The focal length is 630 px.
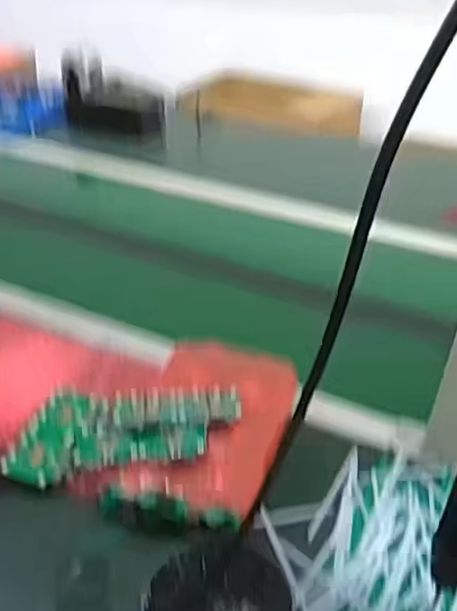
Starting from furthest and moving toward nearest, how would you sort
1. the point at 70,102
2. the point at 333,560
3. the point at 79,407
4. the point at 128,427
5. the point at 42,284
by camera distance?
the point at 70,102
the point at 42,284
the point at 79,407
the point at 128,427
the point at 333,560

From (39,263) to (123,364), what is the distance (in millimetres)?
407

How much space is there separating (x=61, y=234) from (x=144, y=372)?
16.96 inches

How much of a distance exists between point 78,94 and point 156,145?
186 mm

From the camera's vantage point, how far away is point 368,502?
1.814 ft

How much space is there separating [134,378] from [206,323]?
45.2cm

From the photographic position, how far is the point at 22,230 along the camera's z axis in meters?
1.019

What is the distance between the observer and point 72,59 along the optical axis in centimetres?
131.1

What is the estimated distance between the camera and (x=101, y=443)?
21.45 inches

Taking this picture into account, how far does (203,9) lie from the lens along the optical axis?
239.2cm

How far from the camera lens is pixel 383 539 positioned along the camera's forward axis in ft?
1.692

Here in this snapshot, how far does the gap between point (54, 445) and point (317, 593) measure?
10.78 inches

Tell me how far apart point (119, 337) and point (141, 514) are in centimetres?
27.6

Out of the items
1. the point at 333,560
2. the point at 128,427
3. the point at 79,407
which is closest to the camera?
the point at 333,560

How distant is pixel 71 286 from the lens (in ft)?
3.520

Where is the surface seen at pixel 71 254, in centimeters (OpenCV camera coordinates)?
(-26.5, -8.3, 106.5)

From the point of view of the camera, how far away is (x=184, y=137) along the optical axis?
1379mm

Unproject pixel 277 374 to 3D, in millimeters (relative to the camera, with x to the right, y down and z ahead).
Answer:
(50, 72, 646)

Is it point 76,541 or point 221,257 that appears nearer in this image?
point 76,541

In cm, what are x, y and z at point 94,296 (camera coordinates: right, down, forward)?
(-23.4, -1.4, 109.2)

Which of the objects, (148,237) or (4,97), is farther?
(4,97)

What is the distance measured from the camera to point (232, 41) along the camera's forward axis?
2418 mm

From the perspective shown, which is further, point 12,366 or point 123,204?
point 123,204
